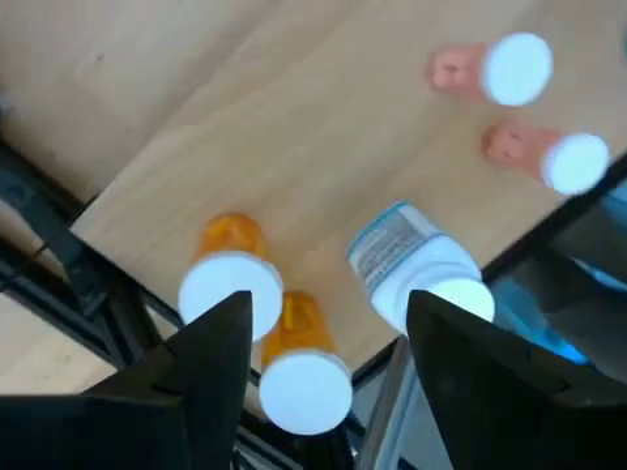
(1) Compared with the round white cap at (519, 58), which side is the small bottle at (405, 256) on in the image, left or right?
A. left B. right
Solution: A. left
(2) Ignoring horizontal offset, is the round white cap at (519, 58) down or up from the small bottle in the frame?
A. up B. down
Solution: A. up
